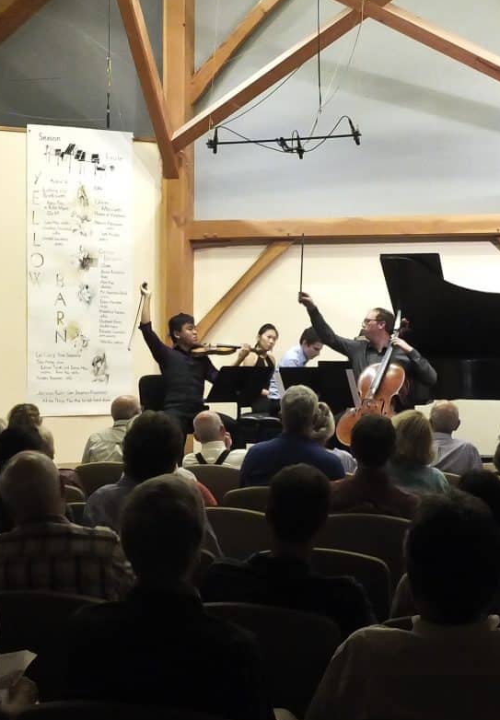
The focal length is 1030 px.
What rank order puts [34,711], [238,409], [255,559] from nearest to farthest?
[34,711], [255,559], [238,409]

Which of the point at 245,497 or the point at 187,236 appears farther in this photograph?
the point at 187,236

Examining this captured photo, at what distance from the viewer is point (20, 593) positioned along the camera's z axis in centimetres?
231

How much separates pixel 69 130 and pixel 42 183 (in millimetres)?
546

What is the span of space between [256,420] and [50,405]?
7.03 ft

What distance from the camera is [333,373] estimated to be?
7.00 meters

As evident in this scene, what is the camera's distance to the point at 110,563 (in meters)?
2.56

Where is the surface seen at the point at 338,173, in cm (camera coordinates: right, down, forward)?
(82, -173, 962)

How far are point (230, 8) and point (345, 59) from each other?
46.5 inches

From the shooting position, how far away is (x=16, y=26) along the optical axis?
31.7ft

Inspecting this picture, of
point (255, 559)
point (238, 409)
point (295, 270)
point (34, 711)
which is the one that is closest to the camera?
point (34, 711)

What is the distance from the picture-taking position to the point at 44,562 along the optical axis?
2.56 m

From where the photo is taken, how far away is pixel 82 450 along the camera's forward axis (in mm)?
8973

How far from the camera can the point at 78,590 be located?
2550 millimetres

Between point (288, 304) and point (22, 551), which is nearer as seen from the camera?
point (22, 551)

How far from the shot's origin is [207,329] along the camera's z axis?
9.59 meters

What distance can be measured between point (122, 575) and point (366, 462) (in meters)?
1.16

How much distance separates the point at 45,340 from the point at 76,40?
290 centimetres

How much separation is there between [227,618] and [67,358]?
7003 mm

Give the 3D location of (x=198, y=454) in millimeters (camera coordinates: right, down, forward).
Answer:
(-253, 464, 5060)

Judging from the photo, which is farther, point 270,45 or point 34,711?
point 270,45

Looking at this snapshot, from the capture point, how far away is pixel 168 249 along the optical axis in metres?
9.44

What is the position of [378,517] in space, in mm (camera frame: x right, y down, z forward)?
(400, 491, 3202)
